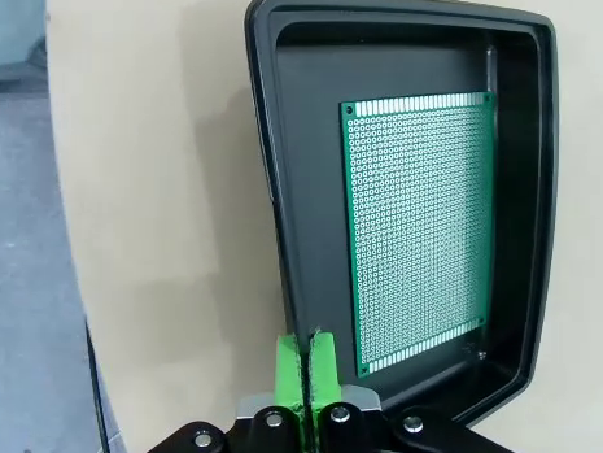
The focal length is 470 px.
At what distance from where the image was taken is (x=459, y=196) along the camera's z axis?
7.34 inches

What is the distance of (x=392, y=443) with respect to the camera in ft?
0.315

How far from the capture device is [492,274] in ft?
0.681

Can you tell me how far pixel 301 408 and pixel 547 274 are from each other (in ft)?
0.448

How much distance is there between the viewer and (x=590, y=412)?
12.53 inches

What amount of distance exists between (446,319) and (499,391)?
0.161ft

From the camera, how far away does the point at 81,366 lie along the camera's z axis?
1089 mm

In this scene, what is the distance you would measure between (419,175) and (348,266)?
4.4cm

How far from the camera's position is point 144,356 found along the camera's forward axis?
0.175 metres

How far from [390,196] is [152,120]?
0.091 metres

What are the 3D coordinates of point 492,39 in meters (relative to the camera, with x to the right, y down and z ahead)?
(0.076, -0.075, 0.168)

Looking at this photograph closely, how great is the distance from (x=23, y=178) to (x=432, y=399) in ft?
3.321

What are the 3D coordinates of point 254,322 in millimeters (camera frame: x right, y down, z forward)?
(-19, 39, 187)

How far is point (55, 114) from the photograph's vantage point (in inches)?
5.61

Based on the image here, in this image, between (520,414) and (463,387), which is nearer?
(463,387)

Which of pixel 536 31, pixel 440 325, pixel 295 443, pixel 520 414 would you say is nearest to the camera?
pixel 295 443

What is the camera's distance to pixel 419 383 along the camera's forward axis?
0.207 meters

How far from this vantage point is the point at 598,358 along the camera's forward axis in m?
0.297

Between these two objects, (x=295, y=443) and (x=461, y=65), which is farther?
(x=461, y=65)

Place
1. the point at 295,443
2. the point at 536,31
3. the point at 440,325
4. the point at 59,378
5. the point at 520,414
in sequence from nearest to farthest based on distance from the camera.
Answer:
the point at 295,443 → the point at 536,31 → the point at 440,325 → the point at 520,414 → the point at 59,378

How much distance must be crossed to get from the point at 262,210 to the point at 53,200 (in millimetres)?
959

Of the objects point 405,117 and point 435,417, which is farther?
point 405,117

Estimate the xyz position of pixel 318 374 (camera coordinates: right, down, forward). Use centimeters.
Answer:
(0.5, 4.1, 12.7)
